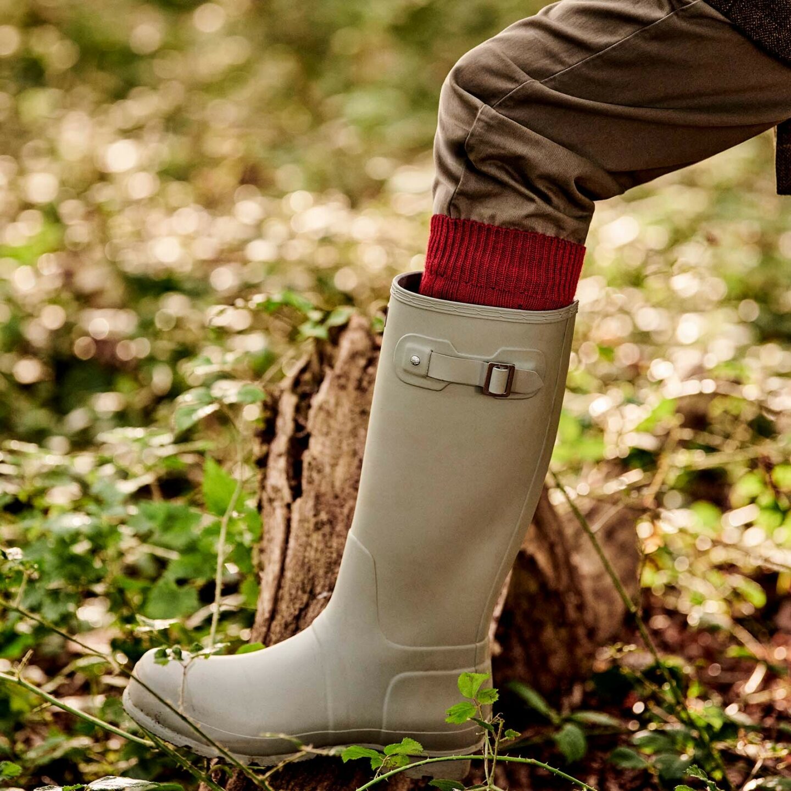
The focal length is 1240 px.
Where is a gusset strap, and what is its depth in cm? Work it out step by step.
Position in the image: (468, 368)
Edge pixels: (395, 358), (542, 377)
Size in pixels = sqrt((542 - 395)**2 + (377 - 358)**2) = 148 px
Physical size ~ 12.3 cm
Depth = focal length * physical size / size in pixels = 1240 * 12.3 / 148 = 103.1 cm
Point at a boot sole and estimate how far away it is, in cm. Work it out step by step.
Position in the image: (294, 756)
Edge pixels: (127, 712), (468, 772)
Size in pixels = sqrt((468 - 127)**2 + (772 - 712)**2) = 346 px
Physical size ~ 30.8 cm
Depth = focal length * physical size / size in pixels = 1240 * 30.8 / 346 = 110.4 cm
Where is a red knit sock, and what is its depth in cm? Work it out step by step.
Position in the image: (499, 265)
Edge pixels: (426, 255), (578, 276)
Size in pixels = sqrt((578 - 426)**2 + (276 - 255)**2) = 153 px
Physical size ~ 12.7 cm
Depth = focal length * physical size / size in pixels = 1240 * 12.7 / 153 = 102.9 cm
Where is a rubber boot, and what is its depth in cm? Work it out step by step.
Position in the image: (400, 550)
Edge pixels: (269, 763), (542, 312)
Size in pixels = sqrt((542 - 269)**2 + (763 - 312)**2) = 527 px
Physical size ~ 46.3 cm
Depth = focal length * physical size / size in pixels = 1240 * 46.3 / 527 = 108.9 cm
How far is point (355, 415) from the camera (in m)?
1.356
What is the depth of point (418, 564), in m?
1.083
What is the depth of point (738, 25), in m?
0.939
